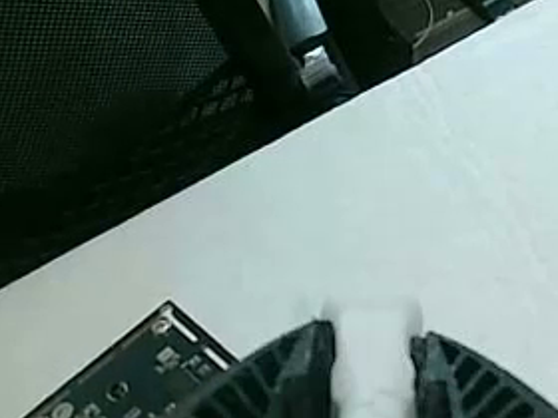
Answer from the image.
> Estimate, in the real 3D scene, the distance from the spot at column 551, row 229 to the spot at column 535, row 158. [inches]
1.5
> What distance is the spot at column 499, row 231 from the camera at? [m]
0.333
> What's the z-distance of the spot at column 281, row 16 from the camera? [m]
0.653
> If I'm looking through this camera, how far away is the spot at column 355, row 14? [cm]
85.1
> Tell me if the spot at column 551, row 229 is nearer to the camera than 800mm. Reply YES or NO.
YES.
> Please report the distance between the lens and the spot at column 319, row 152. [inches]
16.4
